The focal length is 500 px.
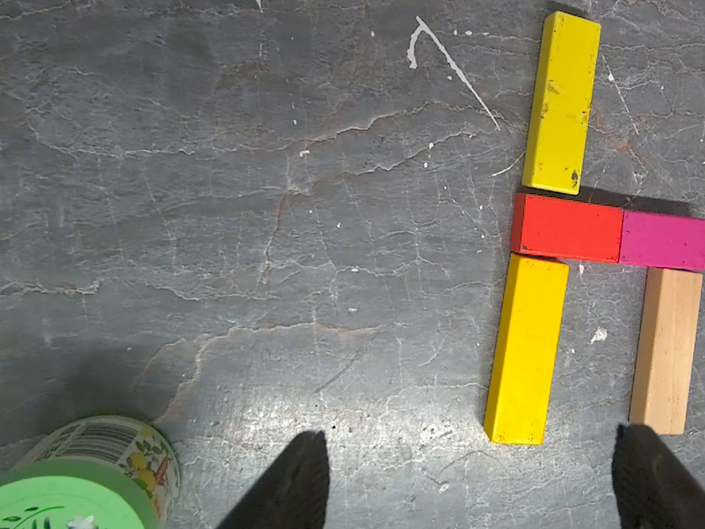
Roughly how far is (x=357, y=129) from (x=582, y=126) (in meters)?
0.118

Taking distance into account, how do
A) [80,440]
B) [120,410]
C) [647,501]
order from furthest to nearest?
[120,410]
[80,440]
[647,501]

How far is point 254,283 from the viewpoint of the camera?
25.3 cm

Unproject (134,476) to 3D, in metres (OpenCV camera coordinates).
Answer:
(-0.076, 0.071, 0.223)

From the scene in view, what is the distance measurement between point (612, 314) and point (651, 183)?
0.077 metres

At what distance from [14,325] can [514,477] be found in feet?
0.792

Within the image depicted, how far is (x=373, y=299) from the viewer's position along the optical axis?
0.258 metres

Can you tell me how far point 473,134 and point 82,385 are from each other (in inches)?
8.03

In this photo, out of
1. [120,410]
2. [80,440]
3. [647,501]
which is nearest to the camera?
[647,501]

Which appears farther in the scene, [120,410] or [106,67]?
[120,410]

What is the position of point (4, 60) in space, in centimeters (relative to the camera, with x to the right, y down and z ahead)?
(-13.8, -8.0, 23.2)

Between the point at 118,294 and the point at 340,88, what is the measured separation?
0.421ft

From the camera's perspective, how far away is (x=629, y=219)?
0.246 meters

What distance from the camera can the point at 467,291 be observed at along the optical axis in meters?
0.261

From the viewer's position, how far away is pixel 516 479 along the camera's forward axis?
0.912 ft

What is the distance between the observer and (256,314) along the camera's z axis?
0.255 metres

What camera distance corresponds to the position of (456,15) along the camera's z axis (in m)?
0.240

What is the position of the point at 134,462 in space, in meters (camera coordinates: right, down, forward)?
(-0.079, 0.068, 0.229)

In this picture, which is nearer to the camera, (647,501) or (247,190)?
(647,501)

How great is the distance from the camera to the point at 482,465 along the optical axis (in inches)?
10.82

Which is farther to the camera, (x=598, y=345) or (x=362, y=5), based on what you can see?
(x=598, y=345)

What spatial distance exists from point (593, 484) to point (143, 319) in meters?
0.249

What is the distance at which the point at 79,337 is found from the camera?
0.822 ft
